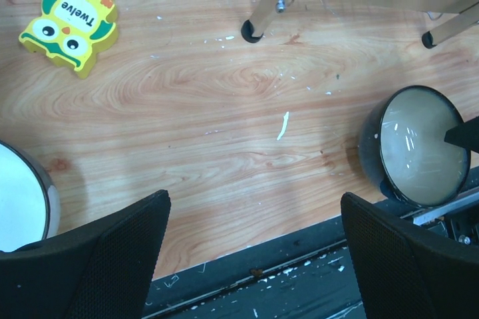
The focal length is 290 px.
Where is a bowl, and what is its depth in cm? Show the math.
Location: (415, 166)
Endpoints: (400, 90), (426, 207)
Size in the image = sqrt((426 - 400)^2 + (207 - 90)^2) = 120 px
Real size ≈ 11.6 cm
Depth = focal length * real size / size in the image = 290 * 11.6 / 120 = 28.0 cm
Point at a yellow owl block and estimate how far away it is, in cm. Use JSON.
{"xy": [72, 32], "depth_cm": 23.0}
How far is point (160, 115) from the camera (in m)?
0.264
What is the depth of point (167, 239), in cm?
25.5
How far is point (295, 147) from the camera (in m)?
0.307
